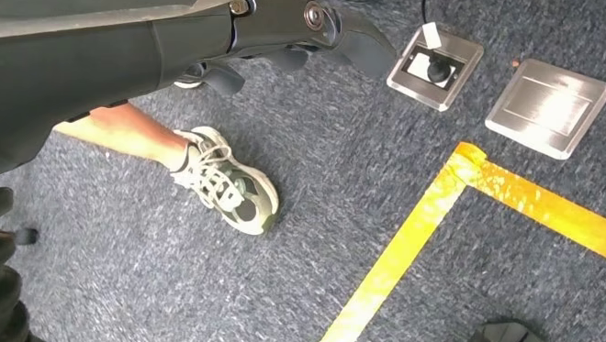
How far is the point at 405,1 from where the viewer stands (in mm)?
630

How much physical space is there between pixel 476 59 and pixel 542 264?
0.286m

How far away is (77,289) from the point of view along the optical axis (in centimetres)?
80.5

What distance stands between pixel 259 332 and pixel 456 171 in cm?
38.3

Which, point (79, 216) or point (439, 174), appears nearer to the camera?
point (439, 174)

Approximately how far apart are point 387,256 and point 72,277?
663 mm

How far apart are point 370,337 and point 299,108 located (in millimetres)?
371

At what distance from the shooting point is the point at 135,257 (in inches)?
29.77

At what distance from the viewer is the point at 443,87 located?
57.8 centimetres

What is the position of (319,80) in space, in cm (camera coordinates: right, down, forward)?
(2.8, -15.4, 66.9)

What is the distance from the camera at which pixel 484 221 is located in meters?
0.523

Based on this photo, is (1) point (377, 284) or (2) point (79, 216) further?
(2) point (79, 216)

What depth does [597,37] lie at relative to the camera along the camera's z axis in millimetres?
510

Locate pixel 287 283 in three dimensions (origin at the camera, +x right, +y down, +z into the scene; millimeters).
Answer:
(-24, 175, 619)

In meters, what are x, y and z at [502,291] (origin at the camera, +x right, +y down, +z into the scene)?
(0.246, 0.148, 0.500)

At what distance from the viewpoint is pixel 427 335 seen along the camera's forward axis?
0.526 m

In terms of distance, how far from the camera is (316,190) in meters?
0.632

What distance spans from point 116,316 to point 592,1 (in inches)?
36.10

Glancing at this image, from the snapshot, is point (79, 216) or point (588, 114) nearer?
point (588, 114)

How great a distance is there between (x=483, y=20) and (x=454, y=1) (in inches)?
2.18

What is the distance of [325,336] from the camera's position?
579mm
